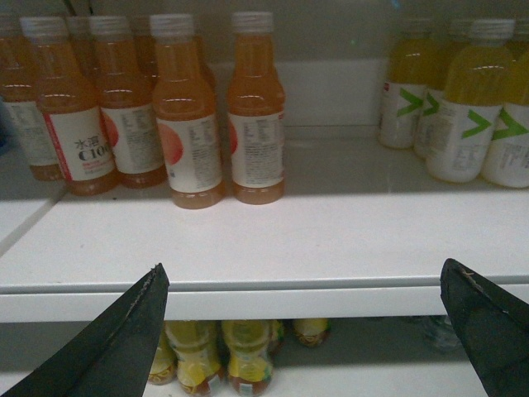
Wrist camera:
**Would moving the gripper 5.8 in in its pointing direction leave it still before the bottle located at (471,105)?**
yes

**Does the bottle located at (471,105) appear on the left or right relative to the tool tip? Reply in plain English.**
To center on the bottle located at (471,105), the arm must translate right.

